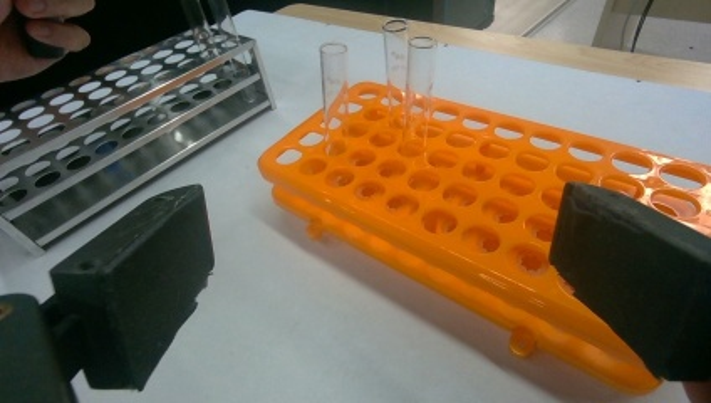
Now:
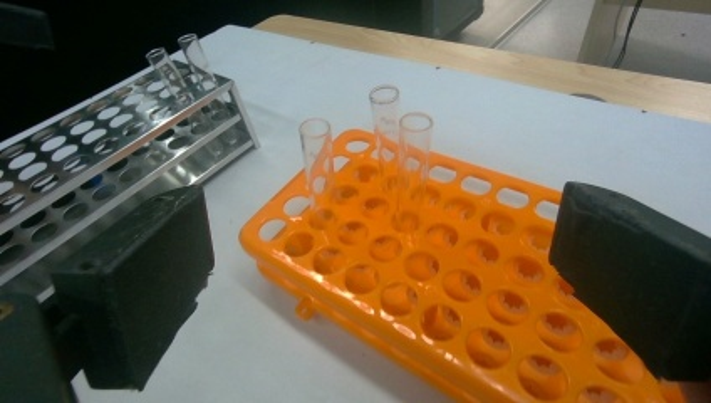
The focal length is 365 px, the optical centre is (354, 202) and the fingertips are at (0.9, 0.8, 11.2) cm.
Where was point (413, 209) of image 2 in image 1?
[417, 140]
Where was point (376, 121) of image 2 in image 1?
[387, 64]
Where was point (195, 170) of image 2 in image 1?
[209, 125]
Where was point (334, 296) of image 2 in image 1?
[343, 204]
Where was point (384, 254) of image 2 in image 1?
[390, 172]
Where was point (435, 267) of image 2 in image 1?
[436, 183]
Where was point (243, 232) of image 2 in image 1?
[262, 158]
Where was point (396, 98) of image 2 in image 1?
[405, 28]
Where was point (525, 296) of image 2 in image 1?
[516, 202]
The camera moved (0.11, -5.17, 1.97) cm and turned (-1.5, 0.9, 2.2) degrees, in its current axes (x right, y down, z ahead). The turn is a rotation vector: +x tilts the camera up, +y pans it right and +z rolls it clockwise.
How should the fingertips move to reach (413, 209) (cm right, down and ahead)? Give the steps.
In image 1: (417, 140)
Lens distortion: small
Without the rotation = (417, 140) rotated by (1.5, -0.9, -2.2) degrees = (409, 128)
Shift in y = 128 - 209 = -81 px
Pixels from centre = 128 - 202 = -74 px
Depth = (focal length × move down - pixels from centre × move ahead) / shift = (365 × (-5.17) - (-74) × 1.97) / (-81) = (-1887.05 - (-145.78)) / (-81) = -1741.27 / (-81) = 21.5 cm
Right of the camera = (x - centre x) × depth / focal length = (413 - 354) × 21.5 / 365 = 3.5 cm
Down from the camera = (y - centre y) × depth / focal length = (209 - 202) × 21.5 / 365 = 0.4 cm
Offset = (right, down, depth) - fingertips = (3.5, 0.4, 21.5) - (0.9, 0.8, 11.2) = (2.6, -0.4, 10.3) cm
Is that point where the fingertips would close? no
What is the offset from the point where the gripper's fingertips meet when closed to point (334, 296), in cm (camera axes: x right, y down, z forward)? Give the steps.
In image 1: (343, 204)
Lens distortion: small
Without the rotation = (343, 204) rotated by (1.5, -0.9, -2.2) degrees = (337, 195)
Shift in y = 195 - 296 = -101 px
Pixels from centre = 195 - 202 = -7 px
Depth = (focal length × move down - pixels from centre × move ahead) / shift = (365 × (-5.17) - (-7) × 1.97) / (-101) = (-1887.05 - (-13.79)) / (-101) = -1873.26 / (-101) = 18.5 cm
Right of the camera = (x - centre x) × depth / focal length = (334 - 354) × 18.5 / 365 = -1.0 cm
Down from the camera = (y - centre y) × depth / focal length = (296 - 202) × 18.5 / 365 = 4.8 cm
Offset = (right, down, depth) - fingertips = (-1.0, 4.8, 18.5) - (0.9, 0.8, 11.2) = (-1.9, 4.0, 7.3) cm
Is that point where the fingertips would close? no
